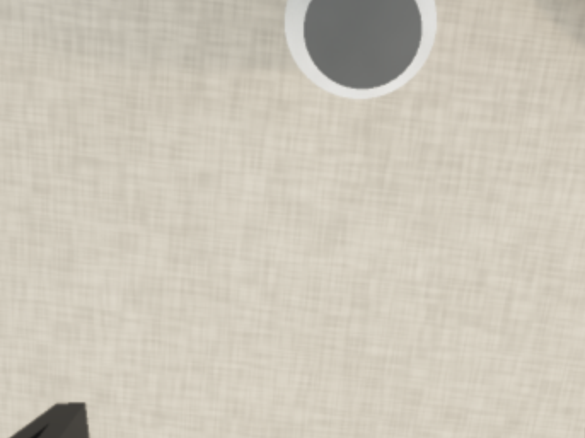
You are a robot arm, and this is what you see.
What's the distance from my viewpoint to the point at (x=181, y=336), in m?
0.319 m
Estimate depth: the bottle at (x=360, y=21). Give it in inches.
6.2 in
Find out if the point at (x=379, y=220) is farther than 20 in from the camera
No
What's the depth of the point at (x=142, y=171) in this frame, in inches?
11.5 in
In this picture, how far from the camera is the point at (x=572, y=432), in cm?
32.0 cm
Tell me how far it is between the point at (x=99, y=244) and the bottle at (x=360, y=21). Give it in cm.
19.3 cm
